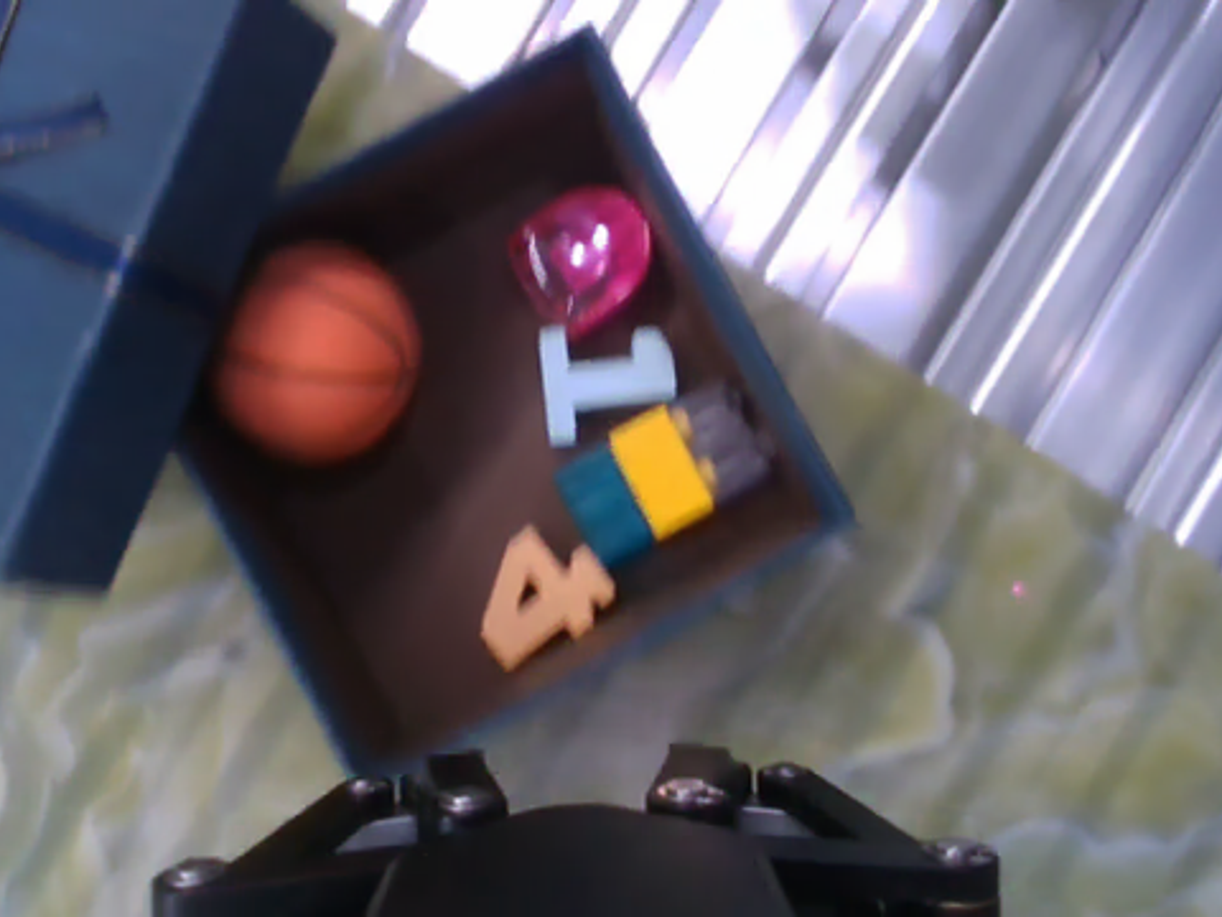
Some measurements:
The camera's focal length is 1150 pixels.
The orange basketball seen at 322,347 measures two inches across.
Of the two, the orange basketball seen at 322,347 and the box seen at 372,536, the one nearest the camera is the orange basketball.
